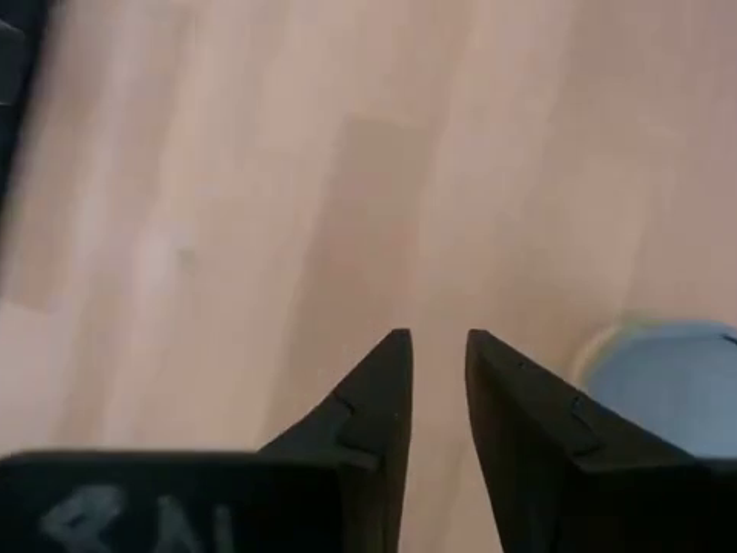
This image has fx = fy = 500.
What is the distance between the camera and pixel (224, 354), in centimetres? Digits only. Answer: 25.2
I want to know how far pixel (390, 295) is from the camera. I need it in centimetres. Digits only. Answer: 23.0
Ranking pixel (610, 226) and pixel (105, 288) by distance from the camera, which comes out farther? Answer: pixel (105, 288)
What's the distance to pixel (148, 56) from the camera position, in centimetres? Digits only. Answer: 27.4
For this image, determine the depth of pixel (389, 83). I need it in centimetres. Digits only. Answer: 23.5
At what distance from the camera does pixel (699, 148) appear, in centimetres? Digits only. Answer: 19.7
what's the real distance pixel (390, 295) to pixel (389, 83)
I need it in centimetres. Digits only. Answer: 10.0
